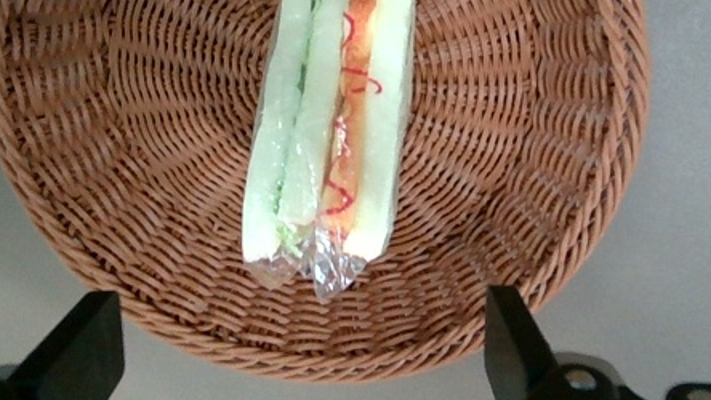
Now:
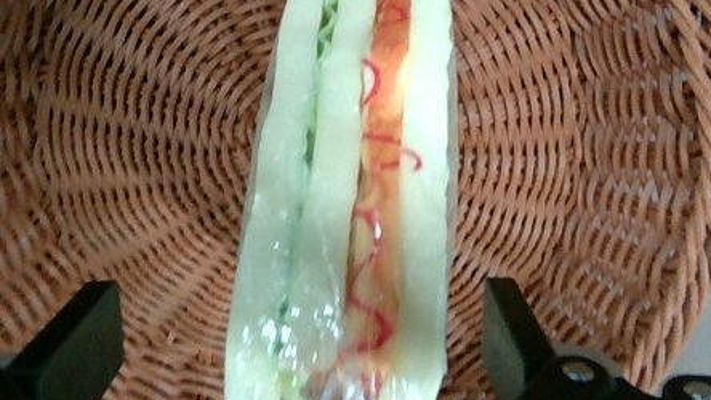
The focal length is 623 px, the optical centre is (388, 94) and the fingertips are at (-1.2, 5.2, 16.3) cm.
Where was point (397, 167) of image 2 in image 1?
[363, 91]
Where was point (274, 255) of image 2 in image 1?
[275, 151]
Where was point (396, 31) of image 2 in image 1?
out of view
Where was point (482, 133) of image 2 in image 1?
[452, 67]
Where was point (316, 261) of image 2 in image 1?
[303, 156]
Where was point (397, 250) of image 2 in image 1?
[359, 149]
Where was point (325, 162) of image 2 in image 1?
[313, 88]
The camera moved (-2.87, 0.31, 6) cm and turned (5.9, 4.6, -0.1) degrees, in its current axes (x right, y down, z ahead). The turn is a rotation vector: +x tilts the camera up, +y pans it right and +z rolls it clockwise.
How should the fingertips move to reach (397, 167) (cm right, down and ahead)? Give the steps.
In image 1: (363, 91)
Lens distortion: small
Corrected for the turn = (363, 91) rotated by (-5.9, -4.6, 0.1) degrees = (312, 155)
Disparity in x = 312 − 397 = -85 px
Pixels from centre = 312 − 388 = -76 px
Depth = (focal length × move right − pixels from centre × move ahead) ÷ disparity = (623 × (-2.87) − (-76) × 6) ÷ (-85) = (-1788.01 − (-456)) ÷ (-85) = -1332.01 ÷ (-85) = 15.7 cm
Right of the camera = (x − centre x) × depth ÷ focal length = (397 − 388) × 15.7 ÷ 623 = 0.2 cm
Down from the camera = (y − centre y) × depth ÷ focal length = (167 − 94) × 15.7 ÷ 623 = 1.8 cm
From the fingertips = (right, down, depth) − fingertips = (0.2, 1.8, 15.7) − (-1.2, 5.2, 16.3) = (1.4, -3.4, -0.6) cm
Would the fingertips close on that exact spot? no
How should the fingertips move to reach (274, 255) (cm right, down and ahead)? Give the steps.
In image 1: (275, 151)
Lens distortion: small
Corrected for the turn = (275, 151) rotated by (-5.9, -4.6, 0.1) degrees = (220, 218)
Disparity in x = 220 − 274 = -54 px
Pixels from centre = 220 − 388 = -168 px
Depth = (focal length × move right − pixels from centre × move ahead) ÷ disparity = (623 × (-2.87) − (-168) × 6) ÷ (-54) = (-1788.01 − (-1008)) ÷ (-54) = -780.01 ÷ (-54) = 14.4 cm
Right of the camera = (x − centre x) × depth ÷ focal length = (274 − 388) × 14.4 ÷ 623 = -2.6 cm
Down from the camera = (y − centre y) × depth ÷ focal length = (255 − 94) × 14.4 ÷ 623 = 3.7 cm
From the fingertips = (right, down, depth) − fingertips = (-2.6, 3.7, 14.4) − (-1.2, 5.2, 16.3) = (-1.4, -1.5, -1.9) cm
Would the fingertips close on that exact spot? no
